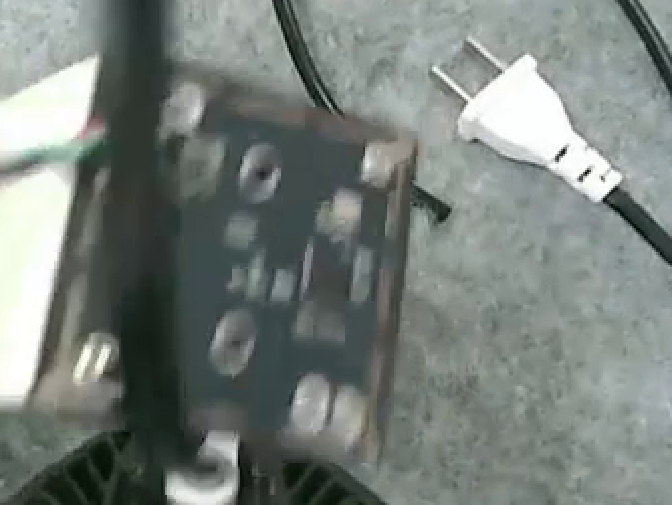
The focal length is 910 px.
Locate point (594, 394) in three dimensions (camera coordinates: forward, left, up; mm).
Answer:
(227, -61, -34)

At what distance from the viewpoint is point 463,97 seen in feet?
0.796

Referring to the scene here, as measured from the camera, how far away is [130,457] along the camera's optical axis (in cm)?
11.4

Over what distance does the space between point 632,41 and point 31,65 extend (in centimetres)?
15.6

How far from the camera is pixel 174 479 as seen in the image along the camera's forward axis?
11.4 centimetres

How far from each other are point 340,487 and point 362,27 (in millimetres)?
157

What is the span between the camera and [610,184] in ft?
0.779

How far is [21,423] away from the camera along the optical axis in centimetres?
21.3

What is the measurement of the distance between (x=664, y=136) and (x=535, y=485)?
0.313ft

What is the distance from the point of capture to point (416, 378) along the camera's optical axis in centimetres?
22.4

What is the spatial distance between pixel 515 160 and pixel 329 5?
6.3 centimetres

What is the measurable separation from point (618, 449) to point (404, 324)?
57mm

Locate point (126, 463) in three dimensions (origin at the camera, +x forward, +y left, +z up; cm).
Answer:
(11.3, 2.6, -2.7)

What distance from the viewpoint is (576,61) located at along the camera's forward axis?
249 mm

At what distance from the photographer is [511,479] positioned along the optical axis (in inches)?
8.63

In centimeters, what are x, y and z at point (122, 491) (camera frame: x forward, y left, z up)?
(11.2, 2.7, -3.0)

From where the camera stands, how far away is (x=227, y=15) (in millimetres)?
241
